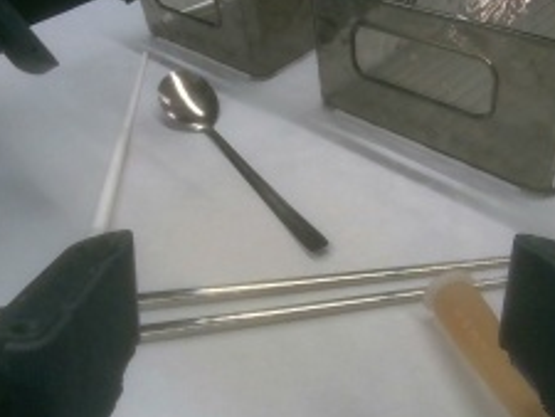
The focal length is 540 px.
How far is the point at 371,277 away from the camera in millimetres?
232

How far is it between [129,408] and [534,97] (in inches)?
8.11

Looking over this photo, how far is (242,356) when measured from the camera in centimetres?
21.2

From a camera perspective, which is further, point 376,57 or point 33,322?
point 376,57

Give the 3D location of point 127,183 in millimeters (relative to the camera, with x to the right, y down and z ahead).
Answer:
(-87, -14, 309)

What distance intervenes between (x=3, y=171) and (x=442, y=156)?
0.869ft

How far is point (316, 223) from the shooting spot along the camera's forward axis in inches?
10.35

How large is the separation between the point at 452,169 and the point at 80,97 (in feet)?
0.886

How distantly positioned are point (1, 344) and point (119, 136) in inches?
11.78

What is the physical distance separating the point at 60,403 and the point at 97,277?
0.019 metres

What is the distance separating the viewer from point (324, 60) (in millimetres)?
316

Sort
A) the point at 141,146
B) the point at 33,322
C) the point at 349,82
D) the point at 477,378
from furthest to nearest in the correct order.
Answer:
the point at 141,146, the point at 349,82, the point at 477,378, the point at 33,322

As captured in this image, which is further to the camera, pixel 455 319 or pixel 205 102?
pixel 205 102

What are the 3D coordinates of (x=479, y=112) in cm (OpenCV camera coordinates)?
(9.7, -4.6, 26.0)

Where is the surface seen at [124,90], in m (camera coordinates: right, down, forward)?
(-0.112, -0.087, 0.394)

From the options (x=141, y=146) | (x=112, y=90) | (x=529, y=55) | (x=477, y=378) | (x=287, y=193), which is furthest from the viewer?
(x=112, y=90)

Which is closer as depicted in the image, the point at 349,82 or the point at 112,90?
the point at 349,82

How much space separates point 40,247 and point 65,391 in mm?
232

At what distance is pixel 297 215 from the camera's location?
265mm

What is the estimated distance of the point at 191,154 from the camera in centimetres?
32.1

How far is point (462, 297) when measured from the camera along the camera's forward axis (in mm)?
200

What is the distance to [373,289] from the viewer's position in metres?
0.228

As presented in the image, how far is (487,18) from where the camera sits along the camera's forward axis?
15.38 inches
